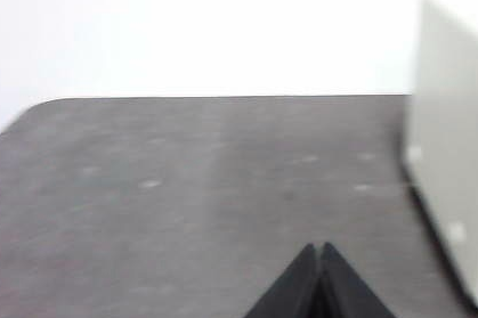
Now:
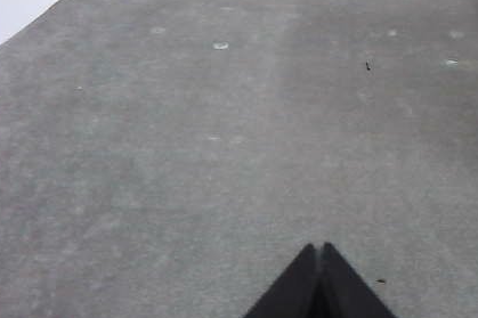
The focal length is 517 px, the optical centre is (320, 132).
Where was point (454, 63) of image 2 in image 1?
[365, 188]
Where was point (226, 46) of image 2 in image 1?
[156, 183]
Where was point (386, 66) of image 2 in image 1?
[305, 196]
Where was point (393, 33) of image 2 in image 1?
[310, 159]
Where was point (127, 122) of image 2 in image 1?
[60, 279]
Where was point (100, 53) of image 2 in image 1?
[31, 200]
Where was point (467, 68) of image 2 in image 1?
[376, 193]
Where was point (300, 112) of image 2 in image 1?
[228, 252]
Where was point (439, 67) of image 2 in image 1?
[353, 194]
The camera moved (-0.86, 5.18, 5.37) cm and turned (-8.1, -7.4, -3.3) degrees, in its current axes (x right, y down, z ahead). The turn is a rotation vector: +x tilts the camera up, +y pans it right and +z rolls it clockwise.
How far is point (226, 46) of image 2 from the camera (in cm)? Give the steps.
In image 1: (156, 183)
Lens distortion: small
Without the rotation = (156, 183) rotated by (8.1, 7.4, 3.3) degrees = (227, 102)
Shift in y = 102 - 46 = 56 px
Pixels from centre = 102 - 132 = -30 px
Depth = (focal length * move down - pixels from centre * move ahead) / shift = (517 * 5.18 - (-30) * 5.37) / 56 = (2678.06 - (-161.1)) / 56 = 2839.16 / 56 = 50.7 cm
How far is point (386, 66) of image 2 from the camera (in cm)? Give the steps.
In image 1: (305, 196)
Lens distortion: small
Without the rotation = (305, 196) rotated by (8.1, 7.4, 3.3) degrees = (370, 124)
Shift in y = 124 - 66 = 58 px
Pixels from centre = 124 - 132 = -8 px
Depth = (focal length * move down - pixels from centre * move ahead) / shift = (517 * 5.18 - (-8) * 5.37) / 58 = (2678.06 - (-42.96)) / 58 = 2721.02 / 58 = 46.9 cm
